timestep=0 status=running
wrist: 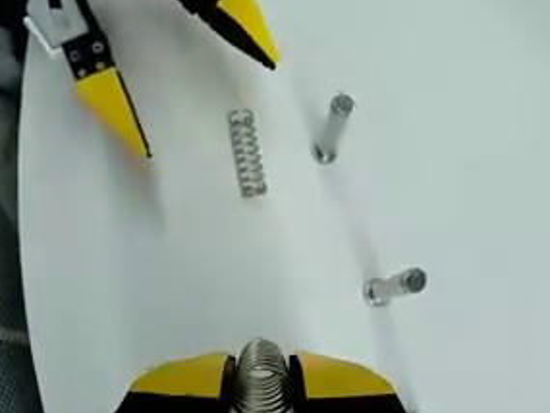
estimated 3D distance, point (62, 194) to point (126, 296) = 0.080 m
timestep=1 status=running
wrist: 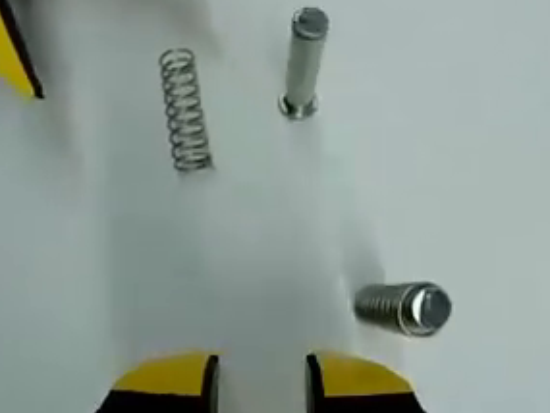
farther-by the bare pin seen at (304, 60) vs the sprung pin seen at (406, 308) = 0.023 m
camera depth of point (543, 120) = 0.180 m
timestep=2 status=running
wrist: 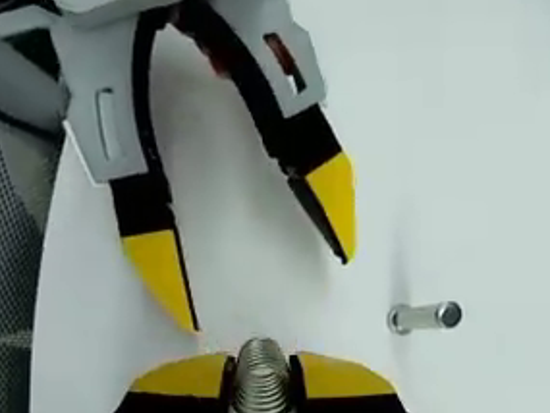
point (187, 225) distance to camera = 0.219 m
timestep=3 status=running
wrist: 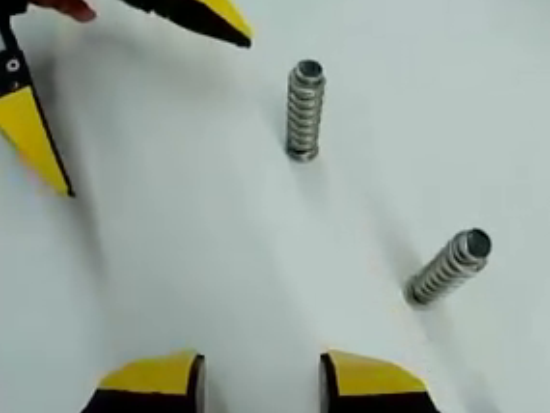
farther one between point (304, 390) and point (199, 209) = point (199, 209)
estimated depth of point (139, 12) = 0.280 m
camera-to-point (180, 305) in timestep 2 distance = 0.156 m
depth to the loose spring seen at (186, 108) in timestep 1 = 0.172 m
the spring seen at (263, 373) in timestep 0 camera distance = 0.118 m
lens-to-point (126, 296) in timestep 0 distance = 0.220 m
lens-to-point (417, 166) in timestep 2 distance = 0.239 m
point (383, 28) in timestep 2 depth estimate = 0.274 m
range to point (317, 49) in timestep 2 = 0.262 m
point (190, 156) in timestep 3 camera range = 0.211 m
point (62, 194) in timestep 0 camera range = 0.237 m
